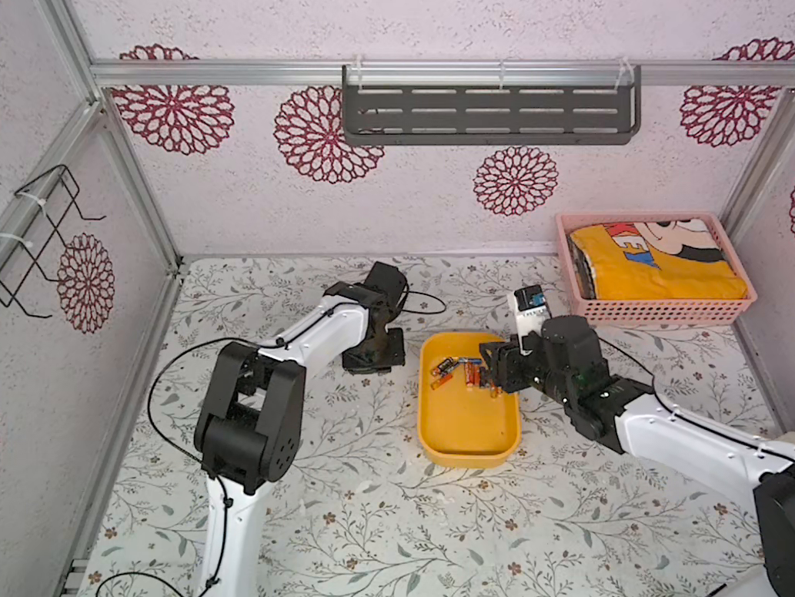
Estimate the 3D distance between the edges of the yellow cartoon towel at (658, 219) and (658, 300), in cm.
21.5
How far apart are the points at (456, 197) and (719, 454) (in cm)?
77.9
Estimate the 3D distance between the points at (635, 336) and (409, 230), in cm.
50.9
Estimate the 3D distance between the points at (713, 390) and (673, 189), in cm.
41.8
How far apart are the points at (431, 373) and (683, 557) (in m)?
0.487
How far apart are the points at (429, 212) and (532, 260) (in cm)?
24.9
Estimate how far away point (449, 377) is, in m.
1.040
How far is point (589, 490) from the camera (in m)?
0.914
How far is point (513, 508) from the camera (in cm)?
89.5
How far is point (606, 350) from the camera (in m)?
1.090
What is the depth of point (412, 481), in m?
0.924
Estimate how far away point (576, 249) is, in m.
1.180
